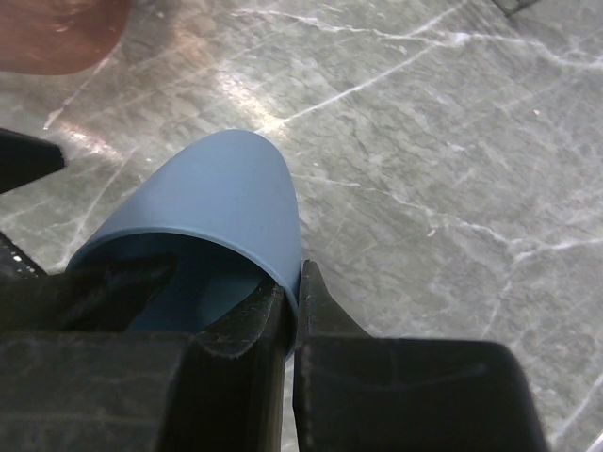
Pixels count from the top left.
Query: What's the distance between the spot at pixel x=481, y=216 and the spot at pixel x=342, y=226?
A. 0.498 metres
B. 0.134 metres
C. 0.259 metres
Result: B.
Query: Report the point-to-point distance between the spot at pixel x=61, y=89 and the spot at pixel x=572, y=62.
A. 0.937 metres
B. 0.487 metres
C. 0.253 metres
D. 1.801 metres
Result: B.
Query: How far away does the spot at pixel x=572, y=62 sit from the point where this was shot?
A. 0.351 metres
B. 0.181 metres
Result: A.
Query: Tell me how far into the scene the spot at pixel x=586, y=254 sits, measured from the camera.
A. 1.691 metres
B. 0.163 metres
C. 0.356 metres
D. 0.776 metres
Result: C.
